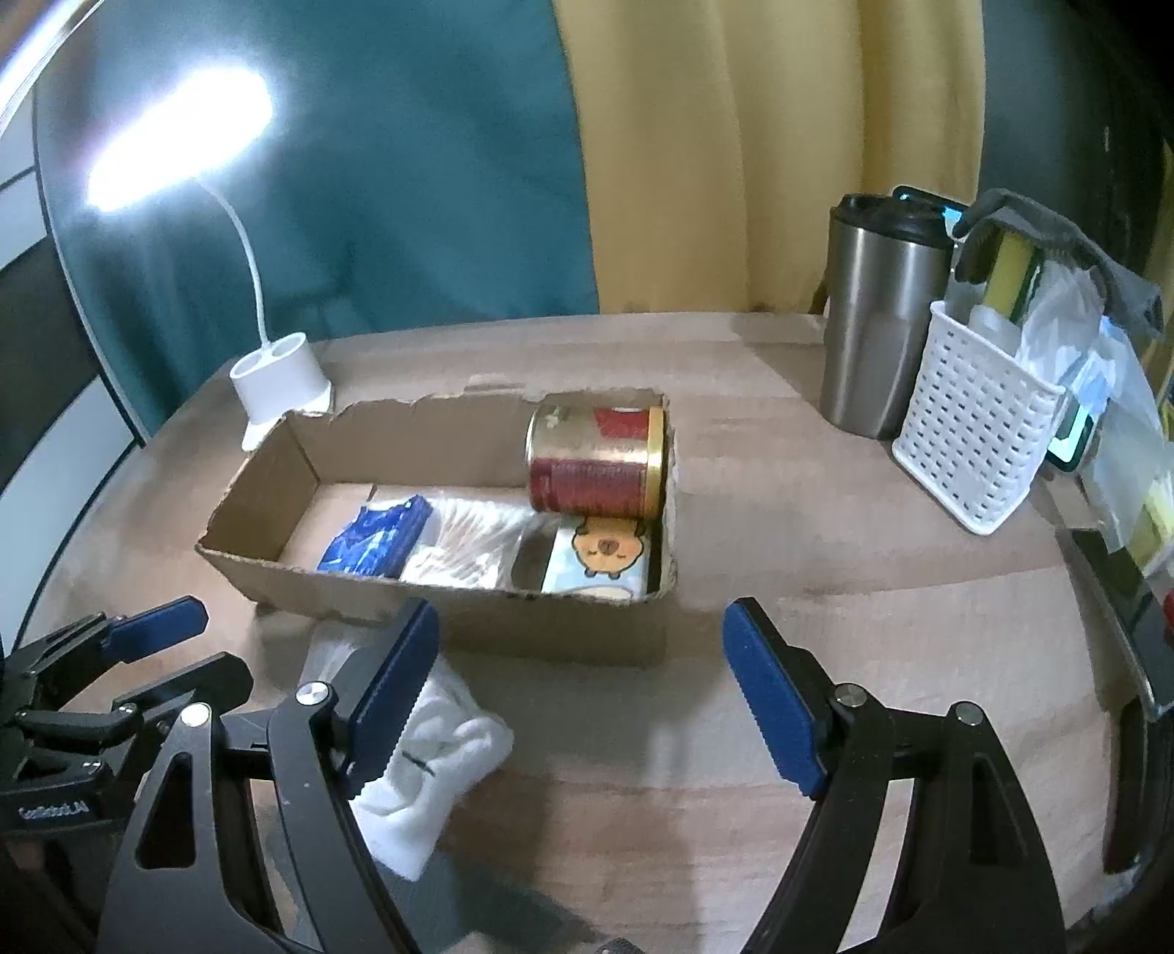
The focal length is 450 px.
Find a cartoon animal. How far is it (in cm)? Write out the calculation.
Pixel: (609, 544)
Endpoints: (573, 545), (643, 551)
Apparent span = sqrt((643 - 573)^2 + (551 - 545)^2) = 70 px
Actual span: about 3.3 cm
Depth = focal length * actual span / apparent span = 450 * 3.3 / 70 = 21.2 cm
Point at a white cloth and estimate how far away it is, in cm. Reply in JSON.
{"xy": [450, 743], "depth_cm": 14.2}
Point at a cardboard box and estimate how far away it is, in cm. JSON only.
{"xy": [307, 478], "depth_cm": 28.8}
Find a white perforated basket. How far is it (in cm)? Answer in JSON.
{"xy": [968, 379], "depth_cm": 18.4}
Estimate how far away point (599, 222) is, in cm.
39.6
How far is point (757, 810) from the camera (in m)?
0.138
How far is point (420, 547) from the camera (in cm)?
22.5
